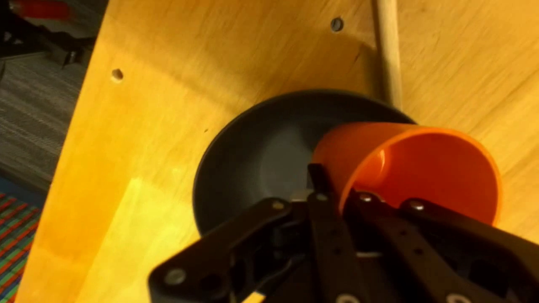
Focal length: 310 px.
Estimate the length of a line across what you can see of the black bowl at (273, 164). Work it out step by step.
True size ≈ 13.2 cm
Edge pixels: (192, 203), (363, 96)
Size in the image = √((363 - 192)² + (203 - 96)²) = 202 px
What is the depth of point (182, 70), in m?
0.24
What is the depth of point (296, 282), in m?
0.09
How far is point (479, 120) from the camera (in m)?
0.24
